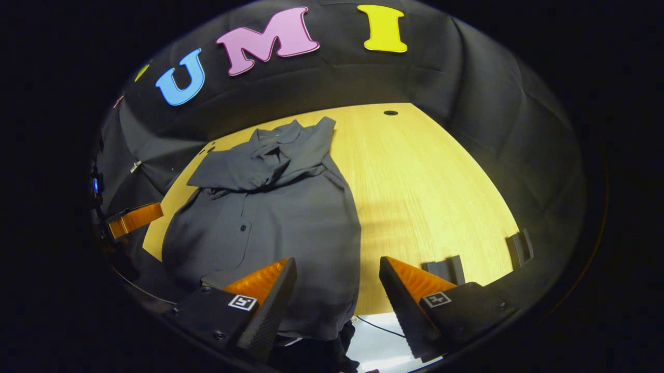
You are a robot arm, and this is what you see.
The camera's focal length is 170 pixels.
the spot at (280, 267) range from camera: 12.3 centimetres
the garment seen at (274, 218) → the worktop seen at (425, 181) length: 29.8 centimetres
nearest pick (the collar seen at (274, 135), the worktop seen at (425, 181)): The worktop
